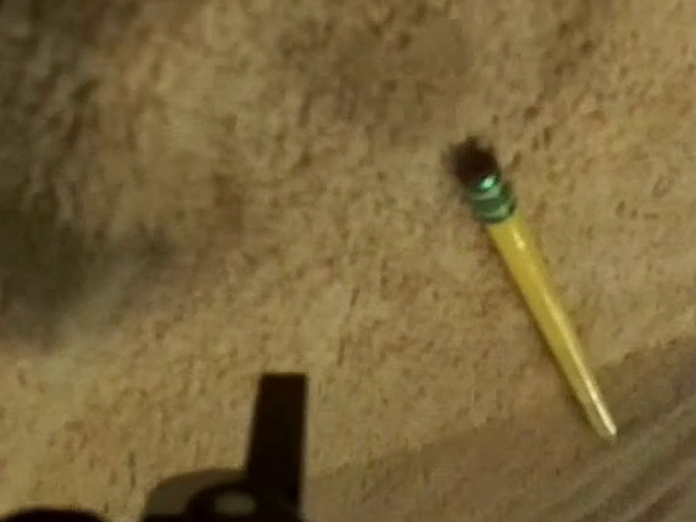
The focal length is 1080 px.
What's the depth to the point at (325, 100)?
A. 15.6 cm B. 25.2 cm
A
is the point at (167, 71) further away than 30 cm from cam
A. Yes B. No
B
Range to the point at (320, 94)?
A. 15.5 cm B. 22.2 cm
A
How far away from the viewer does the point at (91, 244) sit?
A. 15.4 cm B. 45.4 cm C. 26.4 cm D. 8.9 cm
A
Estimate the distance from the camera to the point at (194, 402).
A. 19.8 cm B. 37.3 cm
A
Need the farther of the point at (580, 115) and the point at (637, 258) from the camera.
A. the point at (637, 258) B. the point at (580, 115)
A
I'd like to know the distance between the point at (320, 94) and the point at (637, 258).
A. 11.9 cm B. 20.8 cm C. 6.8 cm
A
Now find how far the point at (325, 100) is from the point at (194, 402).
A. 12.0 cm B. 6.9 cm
B
